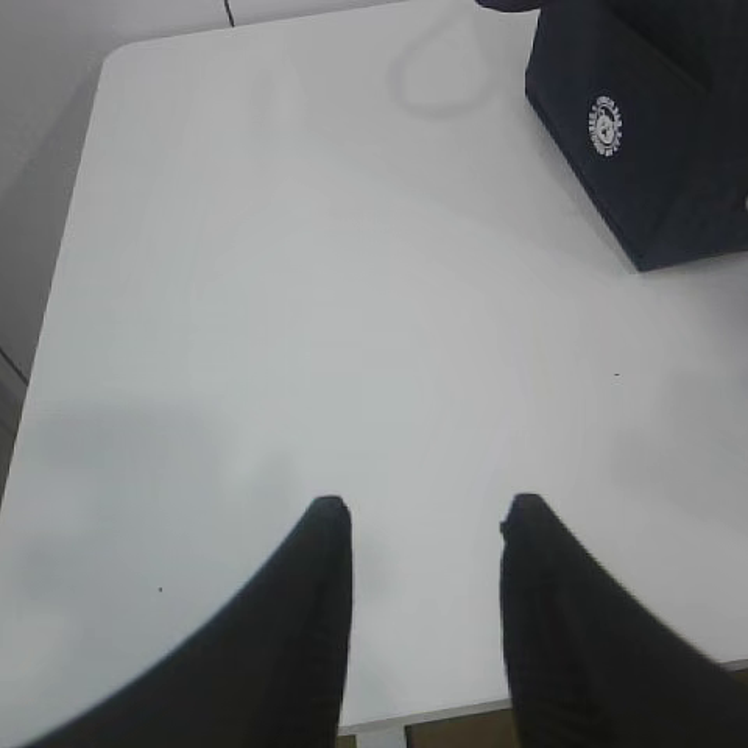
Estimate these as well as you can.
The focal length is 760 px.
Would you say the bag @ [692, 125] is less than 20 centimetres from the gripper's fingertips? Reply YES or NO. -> NO
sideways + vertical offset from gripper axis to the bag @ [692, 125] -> 12.4 centimetres right; 4.5 centimetres up
